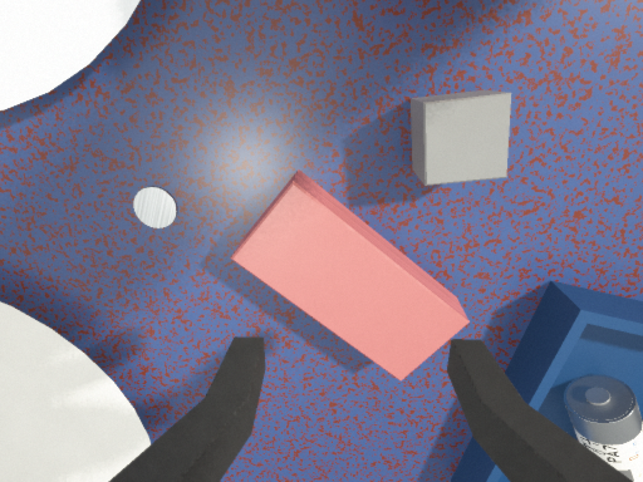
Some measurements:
Operator: Camera-to-surface at column 127, row 190 range, in m? Digits only.
Robot: 0.207
Operator: Say the depth of the tray at column 551, row 350. Answer in m. Digits only.
Robot: 0.202
Operator: I'm wondering how far the tray at column 551, row 350 is from the cube at column 460, row 136. Answer in m. Digits only.
Robot: 0.121
Operator: Could you check which is nearer to the camera, the battery at column 608, row 421 or the cube at column 460, row 136?
Robot: cube
